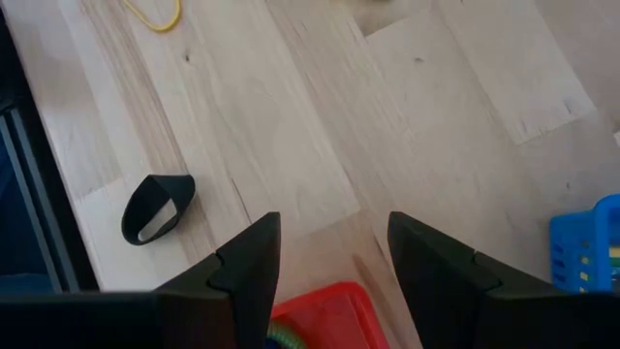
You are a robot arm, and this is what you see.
Checking: how far is the spot at 494,163 from my camera right now? Say it as you would aloud.
Seven inches
Checking: how far is the black binder clip located at 156,209 from my camera right now? Say it as you would aloud.
Eight inches
Checking: how far is the spot at 90,217 from my camera right now? Say it as you would aloud.
Nine inches
Checking: how far is the spot at 468,191 from my camera right now? Say it as you would aloud.
Seven inches
Checking: how far is the spot at 373,233 from my camera right now? Say it as you would aloud.
Seven inches
